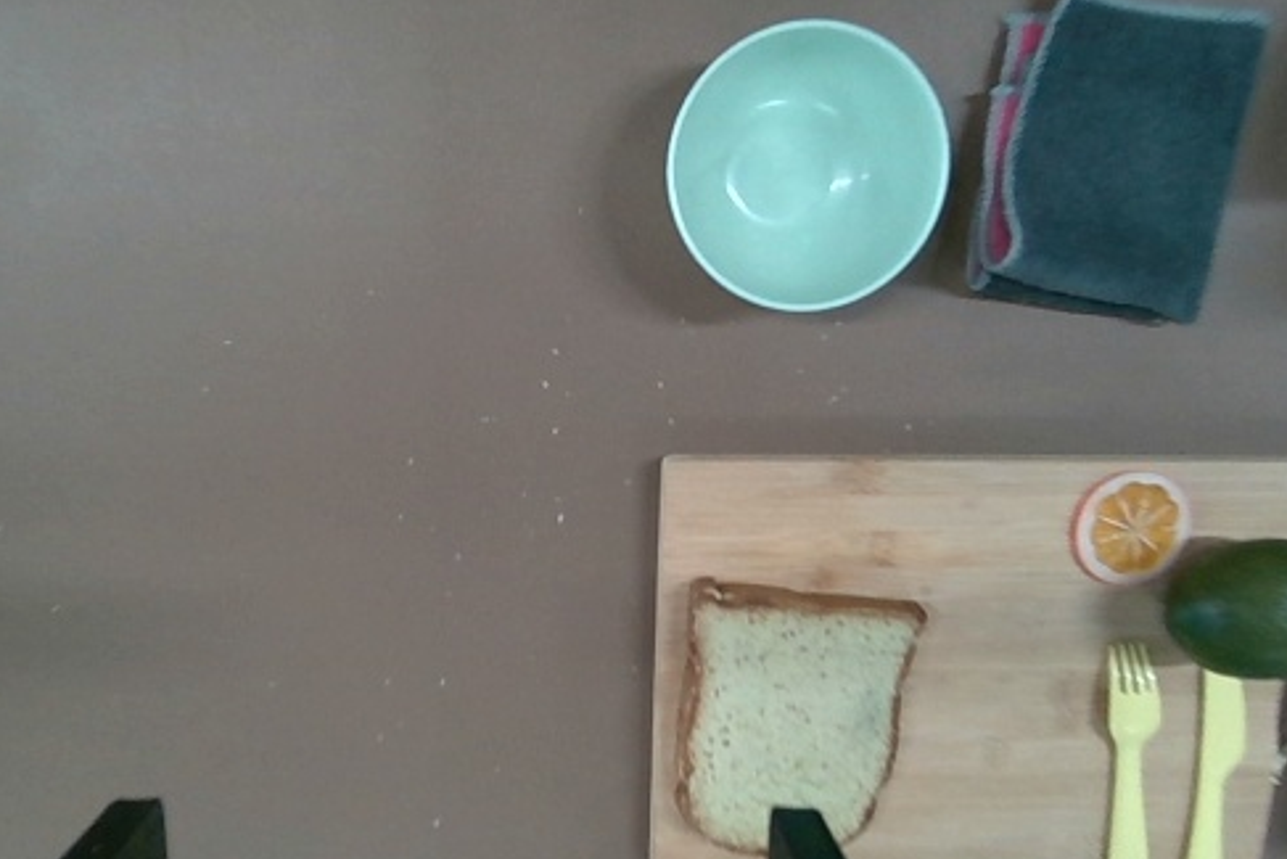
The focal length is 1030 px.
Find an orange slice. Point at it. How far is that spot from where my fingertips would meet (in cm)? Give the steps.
Where the fingertips would meet: pixel (475, 831), depth ≈ 16.4 cm
Orange slice: pixel (1132, 519), depth ≈ 49.9 cm
Ahead = object depth − fingertip depth = 49.9 − 16.4 = 33.5 cm
Right of the fingertips ≈ 30.1 cm
Down from the fingertips ≈ -3.0 cm
Distance = √(ahead² + right² + down²) = √(33.5² + 30.1² + (-3.0)²) = 45.1 cm
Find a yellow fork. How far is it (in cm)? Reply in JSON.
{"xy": [1132, 685], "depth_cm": 51.4}
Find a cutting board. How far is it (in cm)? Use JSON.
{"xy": [992, 804], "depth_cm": 53.9}
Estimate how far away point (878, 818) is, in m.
0.542
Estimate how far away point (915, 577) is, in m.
0.512
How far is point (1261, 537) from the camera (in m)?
0.504
